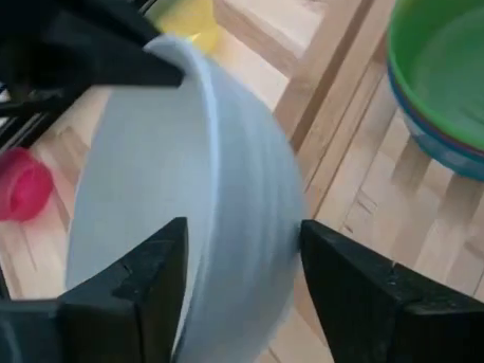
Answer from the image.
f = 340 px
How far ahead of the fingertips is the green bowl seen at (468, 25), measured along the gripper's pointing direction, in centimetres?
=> 8.9cm more.
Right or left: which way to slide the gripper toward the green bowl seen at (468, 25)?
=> That's right.
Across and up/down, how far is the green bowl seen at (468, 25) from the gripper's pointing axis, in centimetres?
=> Move 11.6cm right and 6.6cm up.
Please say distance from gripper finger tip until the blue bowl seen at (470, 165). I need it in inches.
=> That's about 4.8in.
